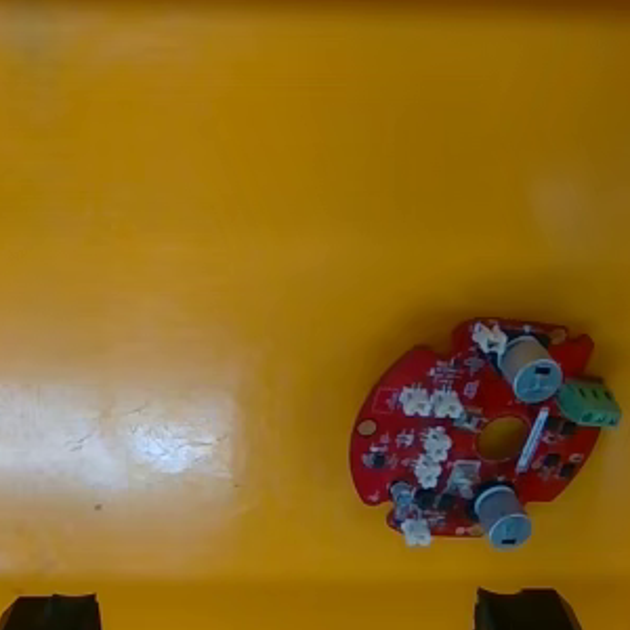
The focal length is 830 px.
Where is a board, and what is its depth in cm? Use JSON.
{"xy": [484, 431], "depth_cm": 27.9}
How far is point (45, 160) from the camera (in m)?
0.248
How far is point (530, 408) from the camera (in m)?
0.275
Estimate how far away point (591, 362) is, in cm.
28.0
